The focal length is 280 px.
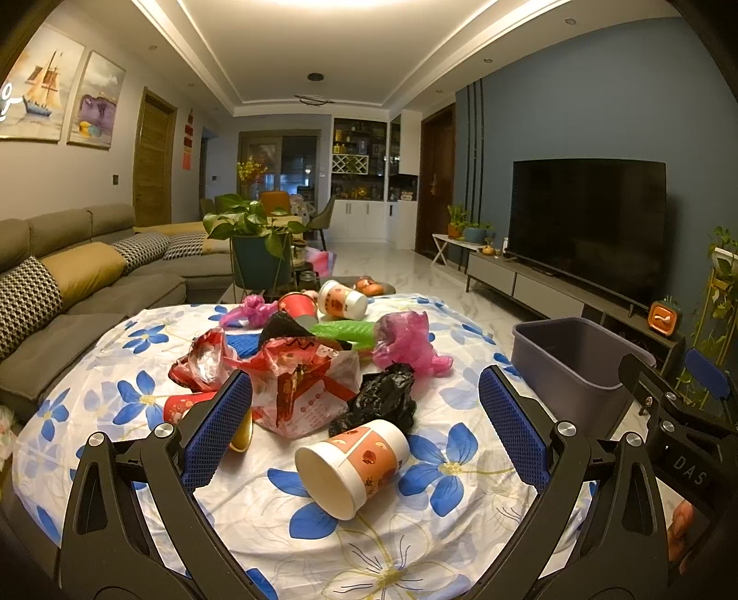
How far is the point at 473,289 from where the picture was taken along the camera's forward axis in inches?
104.04

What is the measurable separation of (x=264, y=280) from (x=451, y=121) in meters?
3.769

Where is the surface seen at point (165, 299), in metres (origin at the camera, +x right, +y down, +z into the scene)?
(-1.061, 0.024, 1.210)

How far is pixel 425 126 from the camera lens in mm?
4028

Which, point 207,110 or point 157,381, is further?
point 207,110

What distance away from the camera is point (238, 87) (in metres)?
3.080

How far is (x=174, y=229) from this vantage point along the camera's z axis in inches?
79.49

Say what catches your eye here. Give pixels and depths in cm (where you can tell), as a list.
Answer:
- green wrapper (344,330): 36.7 cm
- grey sofa (83,296)
- black bag (381,399): 25.9 cm
- pink bag (408,342): 31.8 cm
- blue-flowered cloth (277,517): 17.2 cm
- red-and-white plastic bag (295,388): 27.5 cm

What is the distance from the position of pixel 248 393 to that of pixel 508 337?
1893mm

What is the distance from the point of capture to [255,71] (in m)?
2.688

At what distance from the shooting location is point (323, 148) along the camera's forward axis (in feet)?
15.238

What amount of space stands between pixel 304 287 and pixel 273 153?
4.546 meters

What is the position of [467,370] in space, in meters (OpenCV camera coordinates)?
(0.138, 0.104, 0.359)

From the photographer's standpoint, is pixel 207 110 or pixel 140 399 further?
pixel 207 110

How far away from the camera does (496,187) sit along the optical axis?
2556mm

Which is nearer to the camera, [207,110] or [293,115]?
[207,110]

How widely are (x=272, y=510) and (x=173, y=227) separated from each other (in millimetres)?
2598

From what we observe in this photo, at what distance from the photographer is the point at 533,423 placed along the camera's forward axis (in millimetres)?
72
